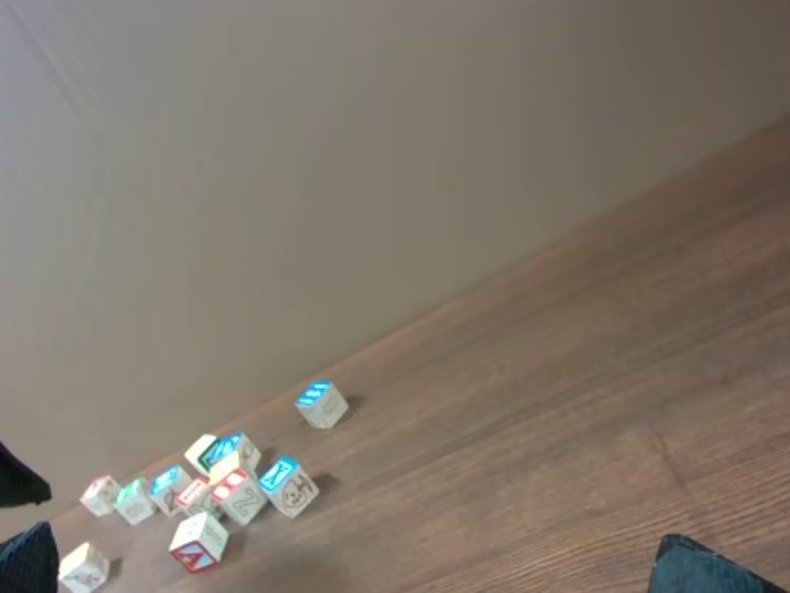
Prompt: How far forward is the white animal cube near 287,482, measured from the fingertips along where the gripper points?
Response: Approximately 30.1 centimeters.

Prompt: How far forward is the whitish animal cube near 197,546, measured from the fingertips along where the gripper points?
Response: Approximately 28.5 centimeters.

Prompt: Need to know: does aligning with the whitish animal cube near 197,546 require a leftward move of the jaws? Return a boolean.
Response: True

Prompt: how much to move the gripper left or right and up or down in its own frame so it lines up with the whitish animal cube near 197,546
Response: It's 12.0 centimeters to the left and 26.5 centimeters down in the gripper's frame.

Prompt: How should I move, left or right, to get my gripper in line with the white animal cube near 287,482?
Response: My answer: left.

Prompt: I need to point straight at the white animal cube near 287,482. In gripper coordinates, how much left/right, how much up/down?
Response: To line the gripper up with the white animal cube near 287,482 in its own frame, it should move 5.2 centimeters to the left and 21.7 centimeters down.

